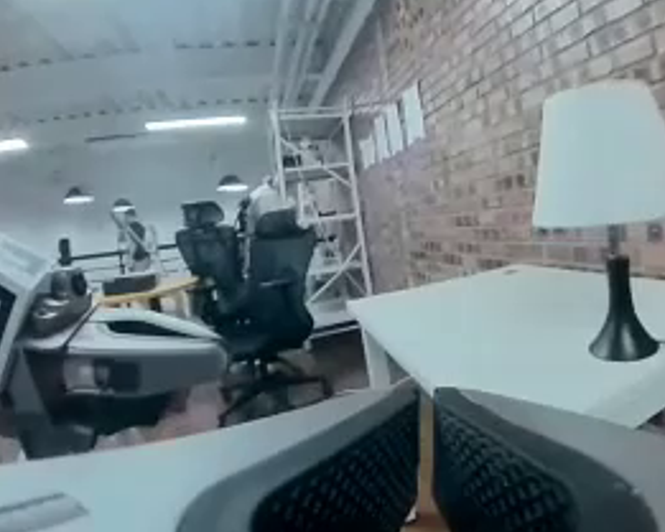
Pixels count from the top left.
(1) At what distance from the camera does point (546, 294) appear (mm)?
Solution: 788 mm
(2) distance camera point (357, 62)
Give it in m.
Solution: 2.61 m
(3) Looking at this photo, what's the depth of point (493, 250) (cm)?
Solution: 135 cm
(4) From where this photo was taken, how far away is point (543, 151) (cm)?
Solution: 43 cm
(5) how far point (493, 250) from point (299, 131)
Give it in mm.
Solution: 2409 mm
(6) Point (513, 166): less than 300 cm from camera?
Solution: yes
